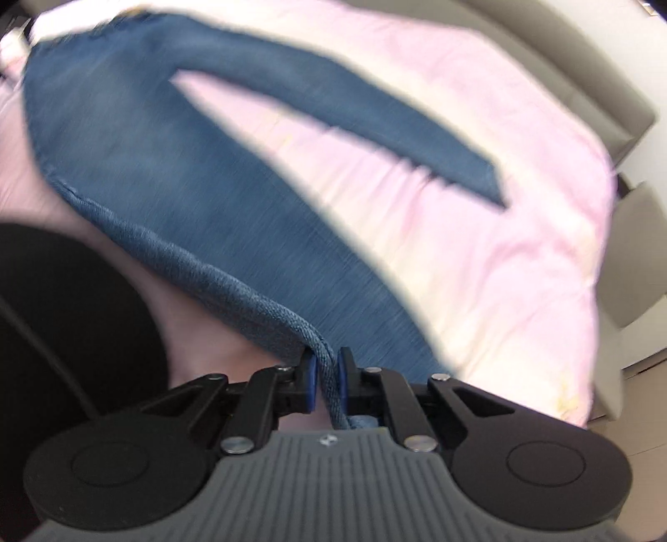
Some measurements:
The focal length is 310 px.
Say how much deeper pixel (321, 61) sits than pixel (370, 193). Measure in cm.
13.2 centimetres
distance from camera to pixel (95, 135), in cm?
26.4 centimetres
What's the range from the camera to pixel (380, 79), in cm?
50.8 centimetres
